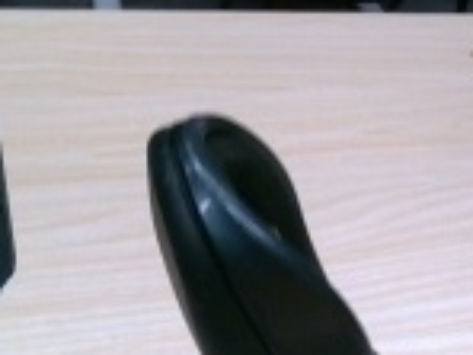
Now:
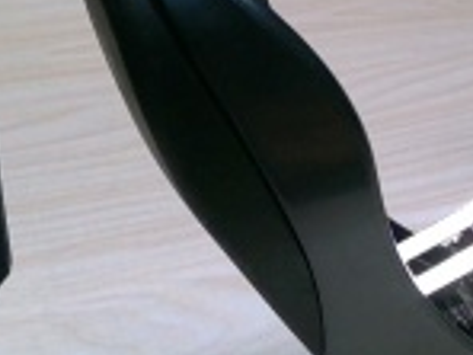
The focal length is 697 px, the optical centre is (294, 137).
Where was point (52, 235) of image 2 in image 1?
[80, 336]
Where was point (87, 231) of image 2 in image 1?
[114, 335]
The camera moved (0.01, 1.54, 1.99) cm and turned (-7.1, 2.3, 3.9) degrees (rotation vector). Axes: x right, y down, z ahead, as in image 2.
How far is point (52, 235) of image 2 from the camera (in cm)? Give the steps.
In image 1: (80, 336)
Lens distortion: small
With the camera's turn undone = (80, 336) rotated by (7.1, -2.3, -3.9) degrees = (67, 262)
Parallax in y = 262 - 235 = 27 px
Pixels from centre = 262 - 137 = 125 px
Depth = (focal length × move down - pixels from centre × move ahead) / parallax = (697 × 1.54 - 125 × 1.99) / 27 = (1073.38 - 248.75) / 27 = 824.63 / 27 = 30.5 cm
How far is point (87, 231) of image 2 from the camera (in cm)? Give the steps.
In image 1: (114, 335)
Lens distortion: small
With the camera's turn undone = (114, 335) rotated by (7.1, -2.3, -3.9) degrees = (100, 258)
Parallax in y = 258 - 231 = 27 px
Pixels from centre = 258 - 137 = 121 px
Depth = (focal length × move down - pixels from centre × move ahead) / parallax = (697 × 1.54 - 121 × 1.99) / 27 = (1073.38 - 240.79) / 27 = 832.59 / 27 = 30.8 cm
